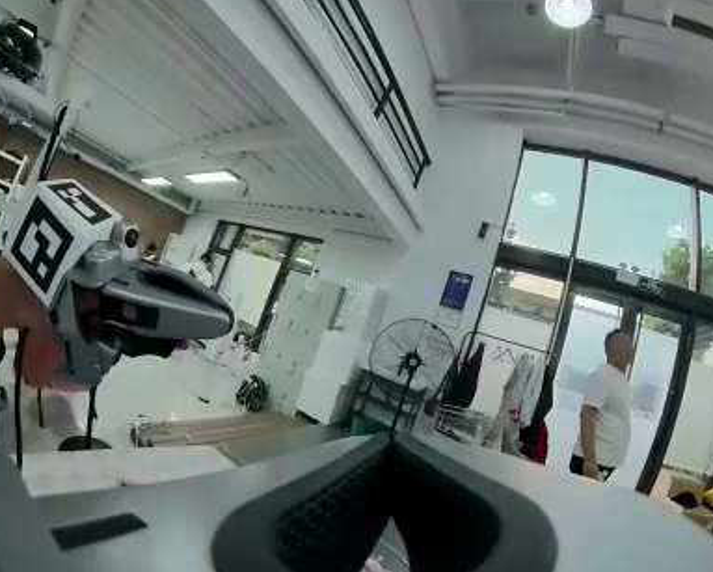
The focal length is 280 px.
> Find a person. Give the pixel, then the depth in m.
(x=611, y=408), 1.3 m
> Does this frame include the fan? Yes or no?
yes
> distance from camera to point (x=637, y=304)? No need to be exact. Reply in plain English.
By my estimate, point (x=637, y=304) is 2.3 m from the camera.
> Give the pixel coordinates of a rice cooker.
This photo doesn't show any rice cooker.
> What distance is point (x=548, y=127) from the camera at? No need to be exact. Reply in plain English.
The scene depth at point (x=548, y=127) is 3.1 m.
